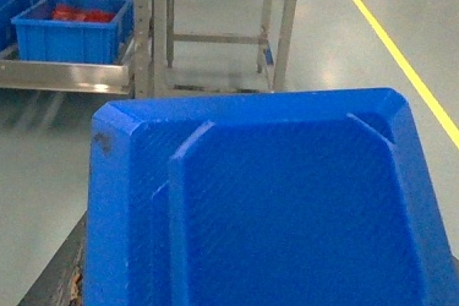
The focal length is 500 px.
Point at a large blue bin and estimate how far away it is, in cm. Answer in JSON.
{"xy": [268, 236], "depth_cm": 6.4}
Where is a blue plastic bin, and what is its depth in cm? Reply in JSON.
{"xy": [48, 39], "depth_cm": 170.2}
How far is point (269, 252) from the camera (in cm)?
6.4
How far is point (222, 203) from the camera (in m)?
0.06
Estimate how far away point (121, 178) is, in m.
0.07
